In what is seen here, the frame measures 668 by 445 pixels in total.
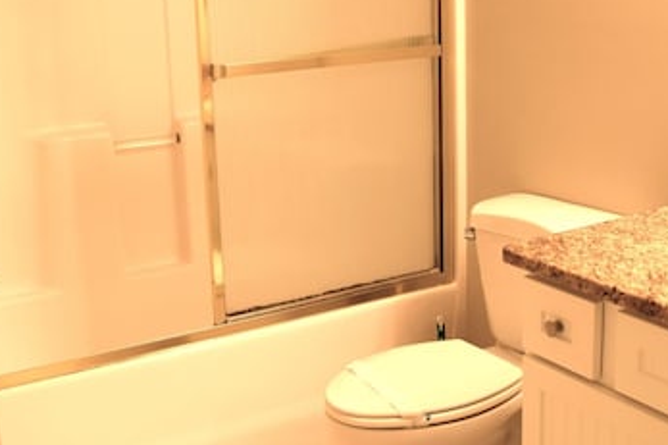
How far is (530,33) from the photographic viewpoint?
259 cm

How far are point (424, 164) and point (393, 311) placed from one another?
18.5 inches

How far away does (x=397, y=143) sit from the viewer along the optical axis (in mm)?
2902

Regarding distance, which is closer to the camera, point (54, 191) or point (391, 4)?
point (391, 4)

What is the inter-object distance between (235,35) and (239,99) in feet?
0.59

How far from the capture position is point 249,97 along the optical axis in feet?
8.59

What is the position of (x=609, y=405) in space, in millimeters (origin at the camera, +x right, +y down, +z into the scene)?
(474, 313, 1643)

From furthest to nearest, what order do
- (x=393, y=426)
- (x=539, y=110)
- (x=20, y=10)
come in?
(x=20, y=10)
(x=539, y=110)
(x=393, y=426)

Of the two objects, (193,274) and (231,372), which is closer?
(231,372)

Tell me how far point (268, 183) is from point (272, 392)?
606 millimetres

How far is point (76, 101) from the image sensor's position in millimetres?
3310

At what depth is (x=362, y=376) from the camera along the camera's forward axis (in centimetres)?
227

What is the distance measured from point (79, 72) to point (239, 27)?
997 millimetres

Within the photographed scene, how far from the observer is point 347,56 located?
273 cm

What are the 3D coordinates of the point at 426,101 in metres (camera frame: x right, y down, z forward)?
(0.29, -0.38, 2.91)

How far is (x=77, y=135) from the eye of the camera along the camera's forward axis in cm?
332

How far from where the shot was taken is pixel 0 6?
312cm

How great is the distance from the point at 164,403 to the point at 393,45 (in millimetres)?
1242

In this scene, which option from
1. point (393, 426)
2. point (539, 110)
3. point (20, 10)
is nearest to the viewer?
point (393, 426)

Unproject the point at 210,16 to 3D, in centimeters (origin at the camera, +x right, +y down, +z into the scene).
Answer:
(-34, -56, 249)

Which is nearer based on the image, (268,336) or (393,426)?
(393,426)

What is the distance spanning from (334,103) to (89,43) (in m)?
1.06

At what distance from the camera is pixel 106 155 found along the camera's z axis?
338cm
